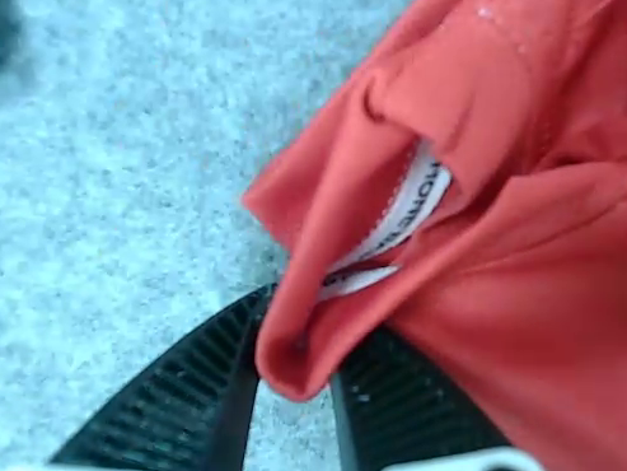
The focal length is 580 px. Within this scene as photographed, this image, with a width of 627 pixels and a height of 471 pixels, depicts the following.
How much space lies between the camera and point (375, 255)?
4.22 inches

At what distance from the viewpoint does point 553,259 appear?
0.107m

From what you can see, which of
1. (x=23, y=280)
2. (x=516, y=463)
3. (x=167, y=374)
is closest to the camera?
(x=516, y=463)

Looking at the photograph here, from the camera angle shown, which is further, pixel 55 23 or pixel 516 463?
pixel 55 23

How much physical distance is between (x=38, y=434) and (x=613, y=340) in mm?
125

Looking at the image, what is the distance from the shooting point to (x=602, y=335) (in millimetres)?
110

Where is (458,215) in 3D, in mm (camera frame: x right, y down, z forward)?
(26, -4, 103)

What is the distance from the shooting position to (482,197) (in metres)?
0.101

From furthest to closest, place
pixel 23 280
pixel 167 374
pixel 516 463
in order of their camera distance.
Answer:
pixel 23 280, pixel 167 374, pixel 516 463

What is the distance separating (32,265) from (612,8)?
0.118 meters

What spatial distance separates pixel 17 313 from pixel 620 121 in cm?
12.3

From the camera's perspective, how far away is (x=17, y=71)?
4.12 inches

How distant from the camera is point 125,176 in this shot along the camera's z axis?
0.112 metres

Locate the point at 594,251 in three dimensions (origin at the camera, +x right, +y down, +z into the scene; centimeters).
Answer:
(5.1, 0.3, 10.6)

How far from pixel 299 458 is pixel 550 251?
75 mm

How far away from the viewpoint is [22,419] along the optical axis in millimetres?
135

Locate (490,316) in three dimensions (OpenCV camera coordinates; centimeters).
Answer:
(3.3, 1.5, 11.1)

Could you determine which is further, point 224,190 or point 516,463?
point 224,190

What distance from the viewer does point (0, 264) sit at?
120 mm

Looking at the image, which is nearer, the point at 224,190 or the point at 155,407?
the point at 155,407

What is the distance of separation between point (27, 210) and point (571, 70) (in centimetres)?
10.4

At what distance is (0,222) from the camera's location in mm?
116

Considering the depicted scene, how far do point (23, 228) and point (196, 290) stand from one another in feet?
0.119
